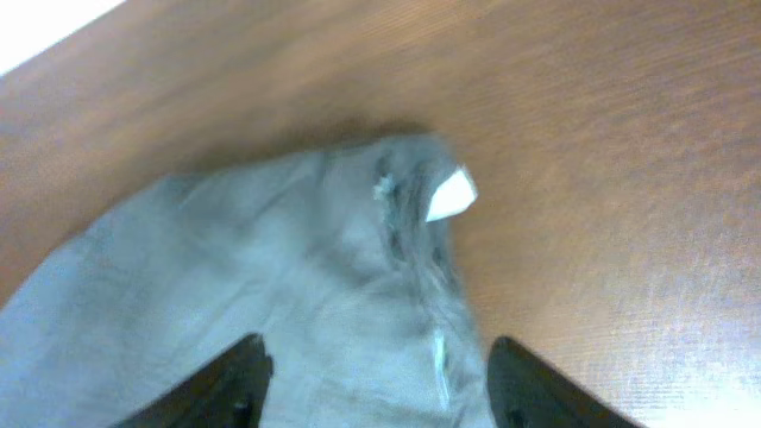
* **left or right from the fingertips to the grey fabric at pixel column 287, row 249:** left
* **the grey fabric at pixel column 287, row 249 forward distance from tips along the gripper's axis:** 17.5cm
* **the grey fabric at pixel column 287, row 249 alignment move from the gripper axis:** left: 6.7cm, then down: 7.1cm
